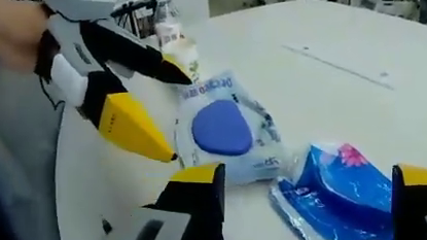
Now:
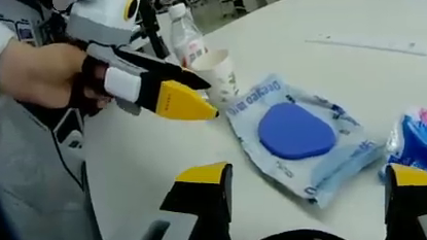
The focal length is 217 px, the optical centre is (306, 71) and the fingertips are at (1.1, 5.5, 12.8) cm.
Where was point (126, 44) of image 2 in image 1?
[106, 18]
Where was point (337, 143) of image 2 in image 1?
[250, 151]
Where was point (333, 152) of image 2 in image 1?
[242, 158]
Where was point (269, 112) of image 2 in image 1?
[210, 105]
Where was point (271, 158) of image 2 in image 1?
[192, 144]
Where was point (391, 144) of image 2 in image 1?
[289, 170]
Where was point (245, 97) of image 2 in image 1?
[199, 86]
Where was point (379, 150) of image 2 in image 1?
[277, 171]
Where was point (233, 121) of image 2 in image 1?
[181, 104]
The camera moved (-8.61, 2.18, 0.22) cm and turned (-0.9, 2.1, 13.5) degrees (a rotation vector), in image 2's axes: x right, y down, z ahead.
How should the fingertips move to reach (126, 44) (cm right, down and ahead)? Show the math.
In image 1: (106, 18)
Lens distortion: too large to triangulate
Depth by eye ~ 17.8 cm
Right of the camera ~ -20.1 cm
Down from the camera ~ -3.0 cm
Offset = (right, down, depth) - fingertips = (-20.1, -3.0, 17.8) - (1.1, 5.5, 12.8) = (-21.2, -8.5, 5.0) cm
Between the fingers? no
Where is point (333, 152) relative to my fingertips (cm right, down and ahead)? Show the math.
In image 1: (242, 158)
Lens distortion: too large to triangulate
Depth by eye ~ 21.9 cm
Right of the camera ~ 2.9 cm
Down from the camera ~ 8.7 cm
Offset = (right, down, depth) - fingertips = (2.9, 8.7, 21.9) - (1.1, 5.5, 12.8) = (1.8, 3.2, 9.1) cm
Between the fingers? no
